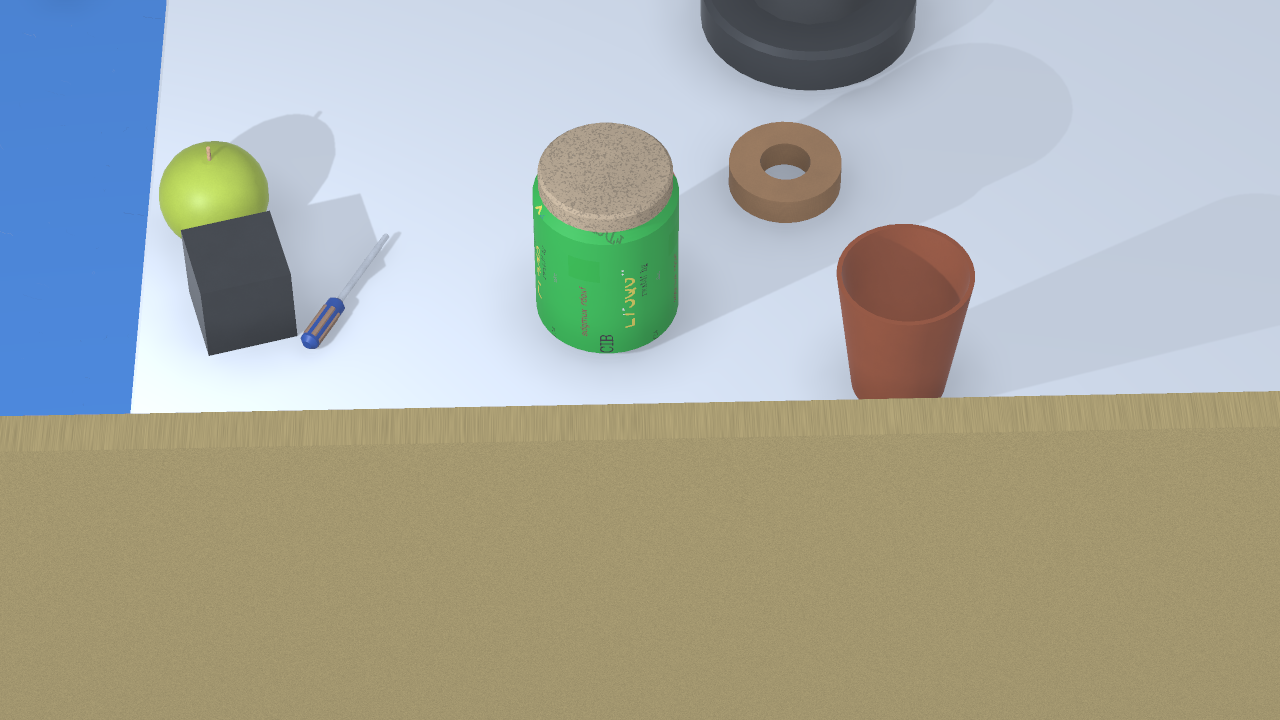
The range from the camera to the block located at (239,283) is 7.5 feet.
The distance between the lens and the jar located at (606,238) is 7.3 feet.
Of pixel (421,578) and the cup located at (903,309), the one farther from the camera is the cup located at (903,309).
